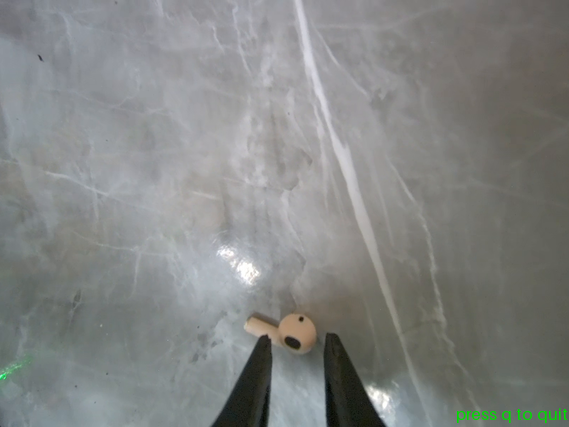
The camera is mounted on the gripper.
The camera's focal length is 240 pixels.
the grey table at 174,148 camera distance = 4.7 inches.
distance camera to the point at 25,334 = 6.2 inches.
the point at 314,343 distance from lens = 4.1 inches.
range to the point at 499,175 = 3.3 inches.
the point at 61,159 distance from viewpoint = 5.6 inches.
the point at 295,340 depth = 4.0 inches.
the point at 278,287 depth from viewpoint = 4.3 inches.
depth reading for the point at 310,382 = 4.2 inches.
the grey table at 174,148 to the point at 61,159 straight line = 3.0 inches.
